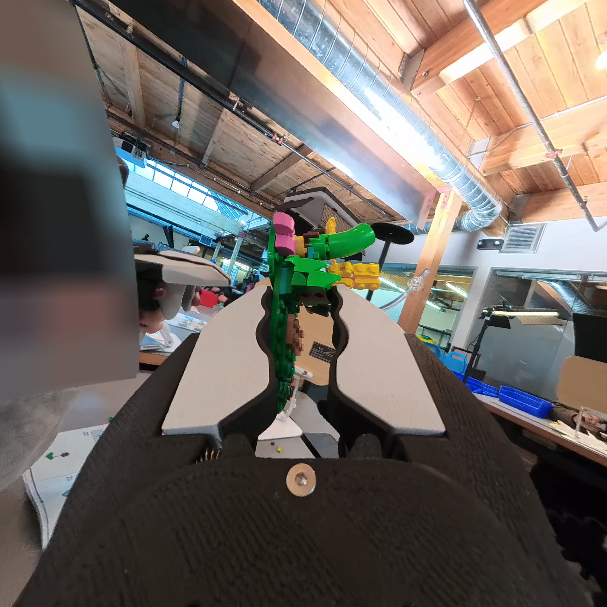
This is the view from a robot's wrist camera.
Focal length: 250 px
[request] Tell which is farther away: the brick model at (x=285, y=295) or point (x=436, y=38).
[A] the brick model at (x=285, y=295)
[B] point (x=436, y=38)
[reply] [B] point (x=436, y=38)
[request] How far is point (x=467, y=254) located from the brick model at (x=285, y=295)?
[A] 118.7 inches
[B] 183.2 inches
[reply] [B] 183.2 inches
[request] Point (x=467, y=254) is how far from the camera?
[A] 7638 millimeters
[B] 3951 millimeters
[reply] [B] 3951 millimeters
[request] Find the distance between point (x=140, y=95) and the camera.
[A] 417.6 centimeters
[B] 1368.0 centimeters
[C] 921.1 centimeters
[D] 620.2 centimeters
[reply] [A] 417.6 centimeters
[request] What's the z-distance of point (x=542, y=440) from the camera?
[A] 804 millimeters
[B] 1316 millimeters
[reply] [B] 1316 millimeters
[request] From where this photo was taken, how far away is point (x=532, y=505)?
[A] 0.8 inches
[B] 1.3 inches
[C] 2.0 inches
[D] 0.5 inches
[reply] [C] 2.0 inches
